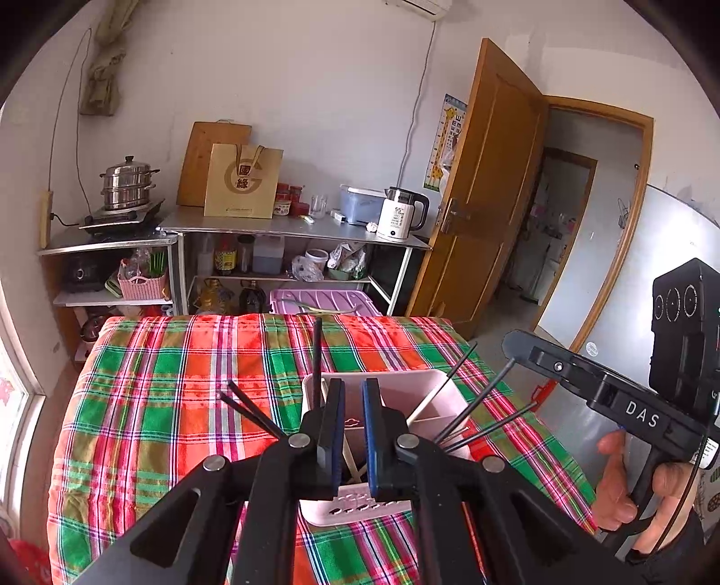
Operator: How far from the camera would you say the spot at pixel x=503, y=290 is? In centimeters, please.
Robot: 326.3 centimeters
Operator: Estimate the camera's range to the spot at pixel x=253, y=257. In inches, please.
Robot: 52.3 inches
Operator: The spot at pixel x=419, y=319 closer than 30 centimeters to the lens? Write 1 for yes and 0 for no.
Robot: 0
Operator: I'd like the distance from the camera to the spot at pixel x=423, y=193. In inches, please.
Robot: 64.2 inches
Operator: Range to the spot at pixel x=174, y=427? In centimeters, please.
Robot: 27.2 centimeters
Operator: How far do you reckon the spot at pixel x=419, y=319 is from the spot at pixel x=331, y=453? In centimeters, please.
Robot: 62.4 centimeters
